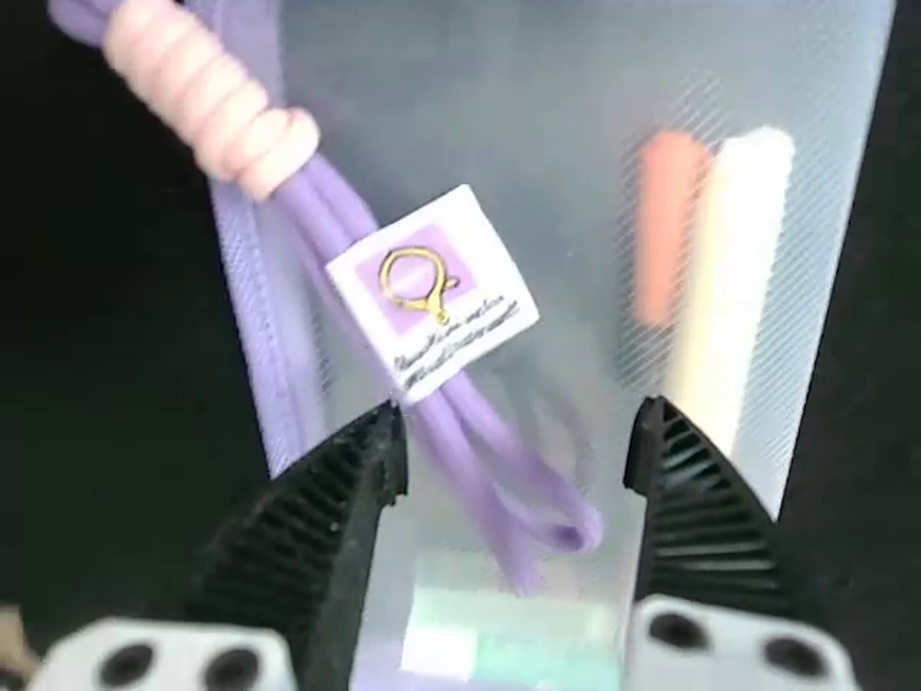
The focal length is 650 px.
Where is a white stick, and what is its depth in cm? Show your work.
Location: (741, 274)
Endpoints: (685, 277), (765, 294)
Apparent size = sqrt((765 - 685)**2 + (294 - 277)**2) = 82 px
Actual size ~ 2.1 cm
Depth = focal length * actual size / apparent size = 650 * 2.1 / 82 = 16.6 cm
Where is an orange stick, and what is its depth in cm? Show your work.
Location: (667, 225)
Endpoints: (634, 316), (680, 132)
Apparent size = sqrt((680 - 634)**2 + (316 - 132)**2) = 190 px
Actual size ~ 4.5 cm
Depth = focal length * actual size / apparent size = 650 * 4.5 / 190 = 15.4 cm
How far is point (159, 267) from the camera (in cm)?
15.8
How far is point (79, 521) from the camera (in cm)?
19.1
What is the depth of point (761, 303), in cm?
16.7
